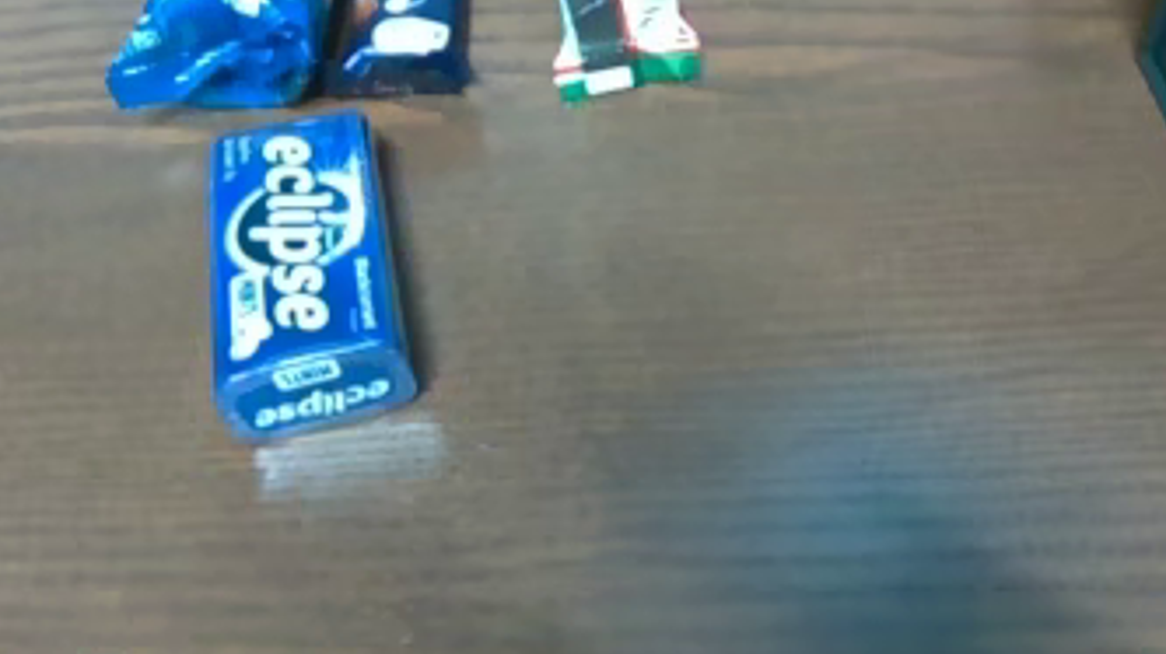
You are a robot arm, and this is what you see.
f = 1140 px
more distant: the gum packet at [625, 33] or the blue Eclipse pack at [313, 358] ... The gum packet
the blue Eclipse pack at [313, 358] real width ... 3.9 cm
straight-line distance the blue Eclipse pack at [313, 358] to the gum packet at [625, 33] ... 12.7 cm
